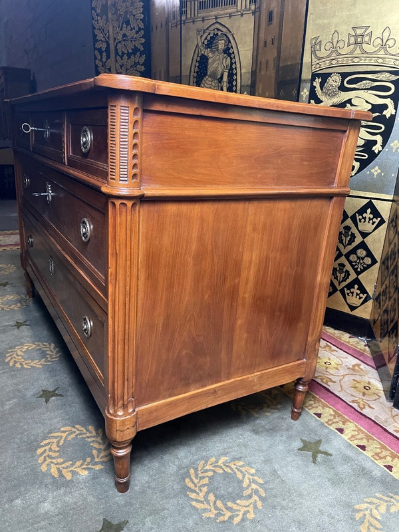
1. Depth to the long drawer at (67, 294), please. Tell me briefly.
The long drawer at (67, 294) has a depth from the camera of 1.798 m.
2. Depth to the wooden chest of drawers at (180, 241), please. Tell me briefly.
The wooden chest of drawers at (180, 241) has a depth from the camera of 1.402 m.
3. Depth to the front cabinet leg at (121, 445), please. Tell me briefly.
The front cabinet leg at (121, 445) has a depth from the camera of 1.462 m.
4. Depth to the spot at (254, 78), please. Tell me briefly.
The spot at (254, 78) has a depth from the camera of 2.420 m.
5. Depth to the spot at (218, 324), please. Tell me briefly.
The spot at (218, 324) has a depth from the camera of 1.536 m.
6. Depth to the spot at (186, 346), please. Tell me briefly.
The spot at (186, 346) has a depth from the camera of 1.504 m.
